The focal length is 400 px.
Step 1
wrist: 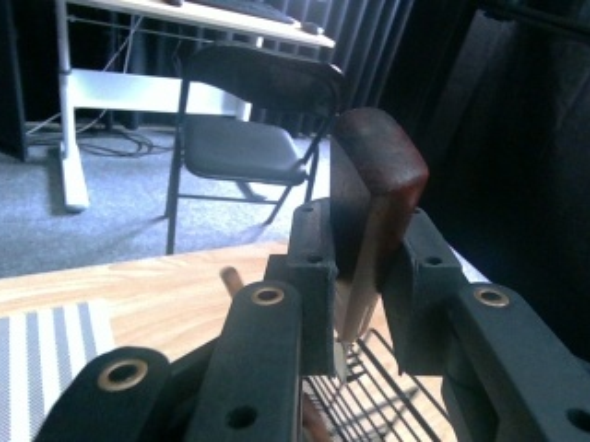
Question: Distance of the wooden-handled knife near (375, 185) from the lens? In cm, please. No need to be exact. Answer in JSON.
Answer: {"result_cm": 7}

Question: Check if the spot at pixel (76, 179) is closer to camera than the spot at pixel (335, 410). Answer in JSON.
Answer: {"result": false}

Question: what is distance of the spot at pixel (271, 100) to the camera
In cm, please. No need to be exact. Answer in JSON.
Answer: {"result_cm": 106}

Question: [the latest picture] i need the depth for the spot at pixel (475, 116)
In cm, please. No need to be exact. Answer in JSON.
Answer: {"result_cm": 145}

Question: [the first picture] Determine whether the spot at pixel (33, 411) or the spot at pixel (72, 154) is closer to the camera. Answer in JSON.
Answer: {"result": "spot at pixel (33, 411)"}

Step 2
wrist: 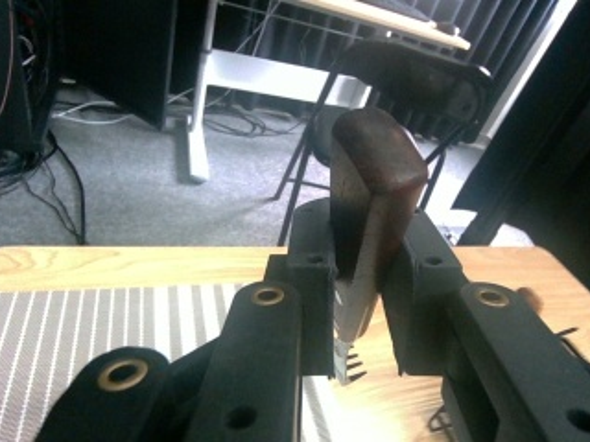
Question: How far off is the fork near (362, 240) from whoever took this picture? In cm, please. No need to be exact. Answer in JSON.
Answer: {"result_cm": 8}

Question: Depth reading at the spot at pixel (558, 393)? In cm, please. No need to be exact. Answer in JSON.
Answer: {"result_cm": 5}

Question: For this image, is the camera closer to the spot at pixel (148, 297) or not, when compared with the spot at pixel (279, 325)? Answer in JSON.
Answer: {"result": false}

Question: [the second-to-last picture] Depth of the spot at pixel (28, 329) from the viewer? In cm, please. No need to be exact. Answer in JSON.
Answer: {"result_cm": 40}

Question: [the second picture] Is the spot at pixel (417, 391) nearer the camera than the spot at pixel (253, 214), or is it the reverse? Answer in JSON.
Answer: {"result": "spot at pixel (417, 391)"}

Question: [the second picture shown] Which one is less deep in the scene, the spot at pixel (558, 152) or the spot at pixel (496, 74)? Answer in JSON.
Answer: {"result": "spot at pixel (558, 152)"}

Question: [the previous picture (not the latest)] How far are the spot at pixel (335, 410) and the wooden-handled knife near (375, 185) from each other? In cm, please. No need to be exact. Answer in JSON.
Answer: {"result_cm": 36}

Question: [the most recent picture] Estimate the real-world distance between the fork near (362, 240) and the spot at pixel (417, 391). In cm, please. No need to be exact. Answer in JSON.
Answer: {"result_cm": 37}

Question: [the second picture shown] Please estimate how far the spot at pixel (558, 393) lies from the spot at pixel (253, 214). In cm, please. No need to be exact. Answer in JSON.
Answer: {"result_cm": 145}

